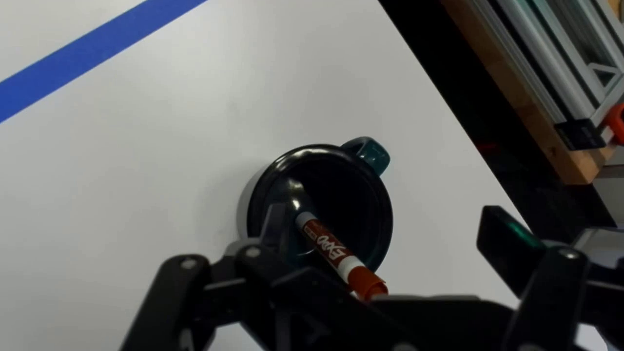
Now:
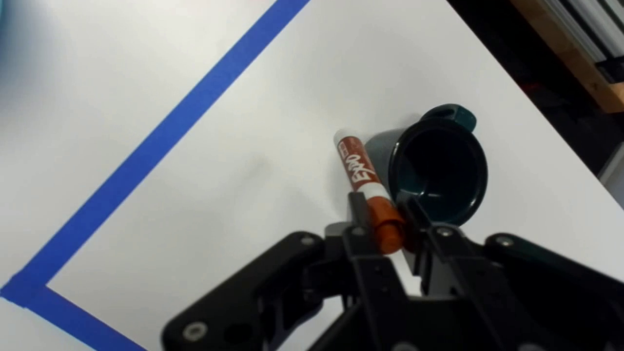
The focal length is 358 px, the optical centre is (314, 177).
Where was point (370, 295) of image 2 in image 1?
on the gripper
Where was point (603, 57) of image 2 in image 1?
[563, 118]
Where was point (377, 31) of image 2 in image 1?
[305, 39]
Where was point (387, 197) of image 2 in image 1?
moved
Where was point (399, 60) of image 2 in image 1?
[327, 77]
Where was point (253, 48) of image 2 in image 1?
[141, 24]
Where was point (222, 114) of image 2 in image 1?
[78, 95]
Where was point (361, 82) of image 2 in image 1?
[276, 92]
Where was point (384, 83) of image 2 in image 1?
[304, 99]
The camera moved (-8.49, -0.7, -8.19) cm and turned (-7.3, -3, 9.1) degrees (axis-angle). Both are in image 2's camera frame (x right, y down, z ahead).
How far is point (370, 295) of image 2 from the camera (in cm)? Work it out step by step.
In image 1: it moves with the camera, so can't triangulate
Estimated depth ≈ 8.8 cm
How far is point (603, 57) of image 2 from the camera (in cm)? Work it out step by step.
In image 1: (563, 118)
Lens distortion: small
Without the rotation = (563, 118) rotated by (7.3, 3, -9.1) degrees = (585, 23)
Shift in y = 23 - 57 = -34 px
Pixels from centre = 23 - 177 = -154 px
Depth = (focal length × move down - pixels from centre × move ahead) / shift = (358 × (-0.7) - (-154) × (-8.19)) / (-34) = (-250.6 - 1261.26) / (-34) = -1511.86 / (-34) = 44.5 cm
